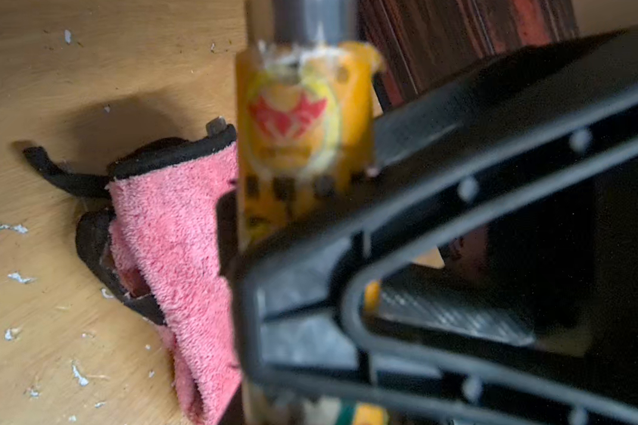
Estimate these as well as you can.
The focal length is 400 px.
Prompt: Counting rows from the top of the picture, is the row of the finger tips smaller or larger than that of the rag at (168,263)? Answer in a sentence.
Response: The row number is larger for the finger tips.

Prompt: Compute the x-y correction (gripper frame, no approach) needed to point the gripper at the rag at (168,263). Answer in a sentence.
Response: The gripper should go 7.6 cm to the left and 4.8 cm down.

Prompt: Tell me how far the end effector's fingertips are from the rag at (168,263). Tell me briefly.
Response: About 13.0 cm.

